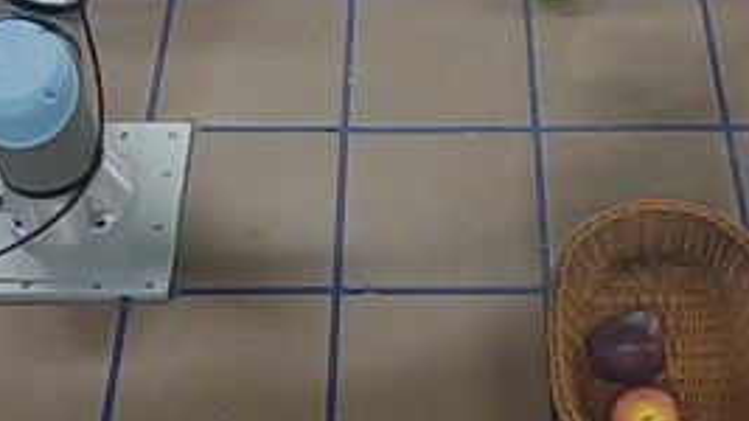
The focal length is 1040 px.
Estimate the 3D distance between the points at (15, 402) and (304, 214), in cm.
38.6
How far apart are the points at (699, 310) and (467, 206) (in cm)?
30.0
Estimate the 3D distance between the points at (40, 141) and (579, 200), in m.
0.605
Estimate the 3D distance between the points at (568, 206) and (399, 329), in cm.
26.2
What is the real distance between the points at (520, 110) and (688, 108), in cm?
21.4
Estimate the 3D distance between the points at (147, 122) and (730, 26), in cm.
77.3
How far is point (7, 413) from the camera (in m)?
1.104
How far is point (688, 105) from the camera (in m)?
1.315
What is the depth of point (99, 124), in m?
1.089
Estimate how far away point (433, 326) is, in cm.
115.6
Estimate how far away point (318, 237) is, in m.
1.219
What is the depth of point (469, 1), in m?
1.407
